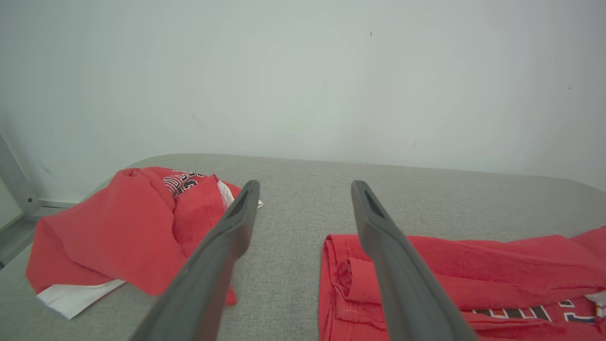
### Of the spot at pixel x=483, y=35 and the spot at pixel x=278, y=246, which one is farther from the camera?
The spot at pixel x=483, y=35 is deeper.

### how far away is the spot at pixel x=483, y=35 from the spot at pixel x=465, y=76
Approximately 0.092 m.

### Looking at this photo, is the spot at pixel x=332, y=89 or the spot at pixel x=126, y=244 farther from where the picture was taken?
The farther one is the spot at pixel x=332, y=89.

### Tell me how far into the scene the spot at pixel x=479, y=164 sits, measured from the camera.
Looks like 0.649 m.

